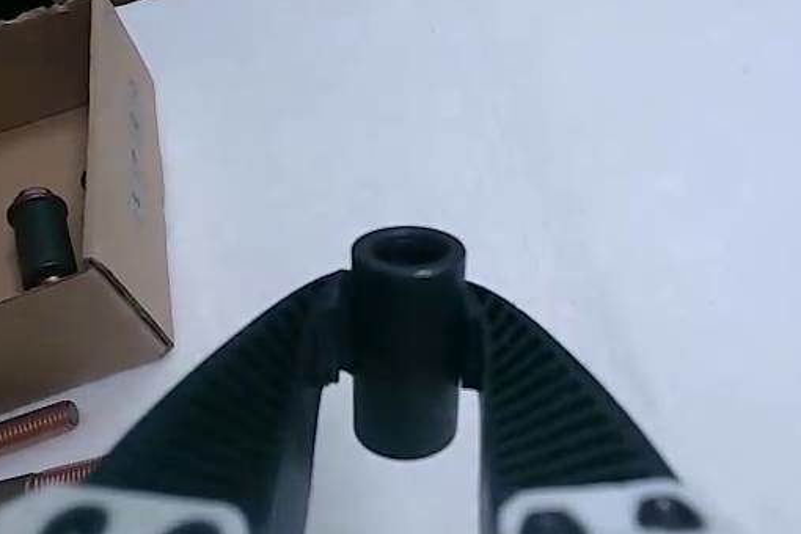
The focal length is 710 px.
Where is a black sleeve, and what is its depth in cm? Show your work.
Position in the image: (409, 340)
Opposite edges: (408, 459), (418, 227)
Apparent size = sqrt((418 - 408)^2 + (459 - 227)^2) = 232 px
Actual size ≈ 4.3 cm
Depth = focal length * actual size / apparent size = 710 * 4.3 / 232 = 13.2 cm
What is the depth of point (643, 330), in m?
0.202
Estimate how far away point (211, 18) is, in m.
0.338
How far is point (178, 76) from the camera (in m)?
0.315
